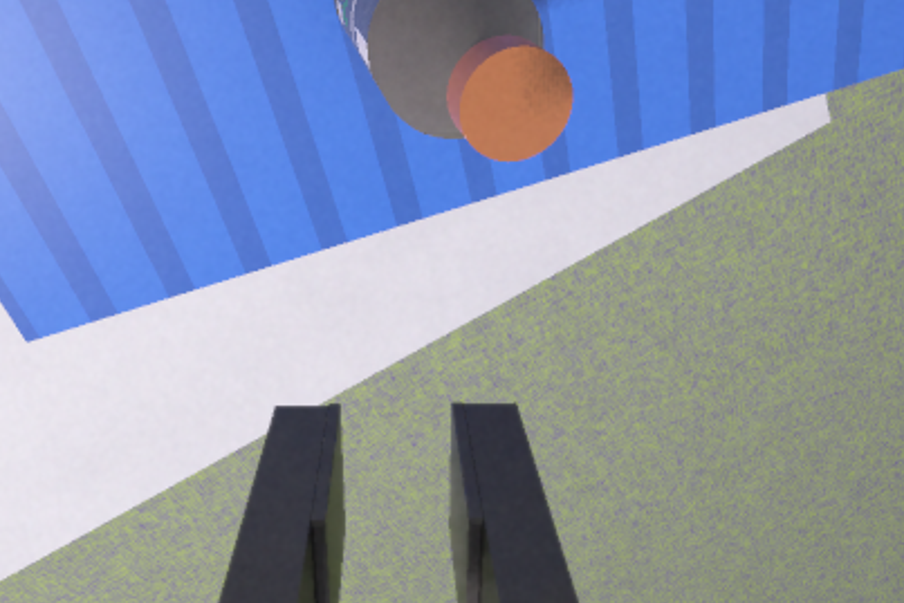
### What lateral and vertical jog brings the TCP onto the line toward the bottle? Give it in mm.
12 millimetres to the right / 47 millimetres up

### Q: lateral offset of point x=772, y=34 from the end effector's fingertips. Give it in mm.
203 millimetres to the right

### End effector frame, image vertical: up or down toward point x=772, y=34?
Up

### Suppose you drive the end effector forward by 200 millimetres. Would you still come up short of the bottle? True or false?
False

